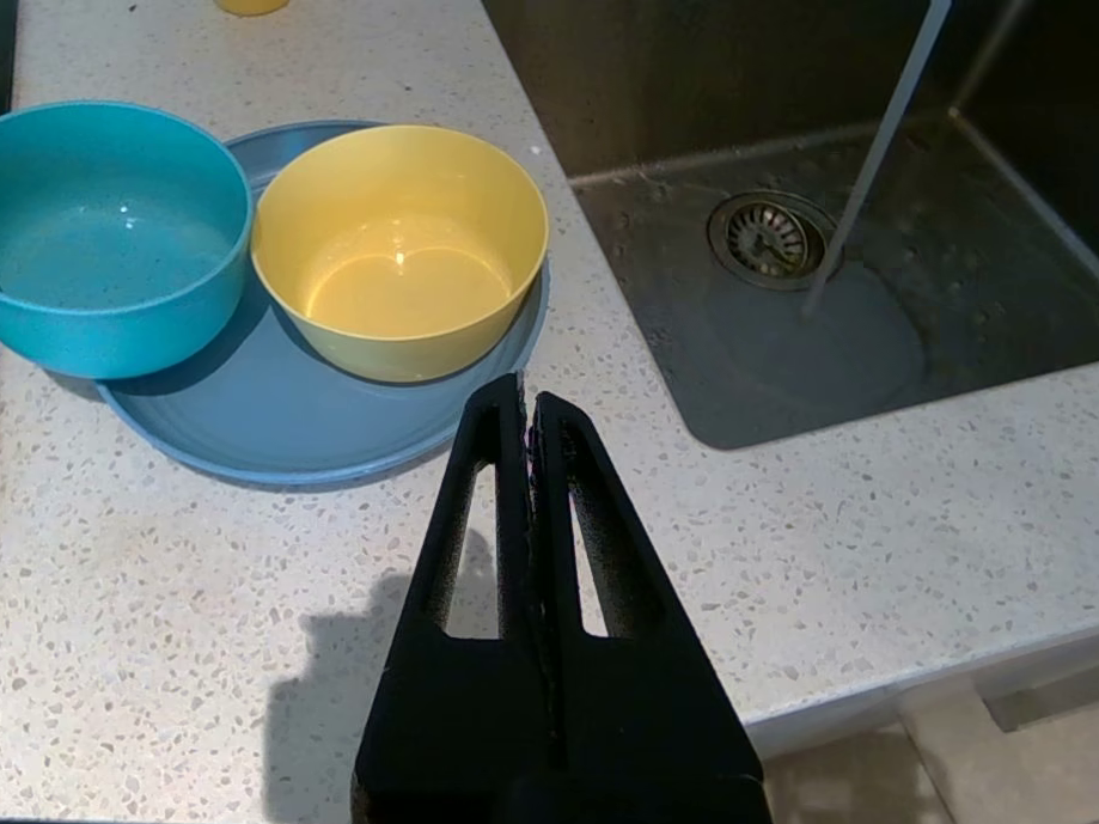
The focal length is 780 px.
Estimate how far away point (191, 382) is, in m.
0.328
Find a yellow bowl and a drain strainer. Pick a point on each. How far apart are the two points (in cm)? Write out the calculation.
Yellow bowl: pixel (402, 217), depth ≈ 36.3 cm
Drain strainer: pixel (769, 229), depth ≈ 66.1 cm
Offset across the image ≈ 30.4 cm
Depth offset = 66.1 - 36.3 = 29.8 cm
Straight-line distance = sqrt(offset across the image^2 + depth offset^2) = sqrt(30.4^2 + 29.8^2) = 42.6 cm
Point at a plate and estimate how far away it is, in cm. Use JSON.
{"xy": [254, 414], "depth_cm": 32.1}
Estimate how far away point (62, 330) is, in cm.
26.9
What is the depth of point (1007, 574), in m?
0.289
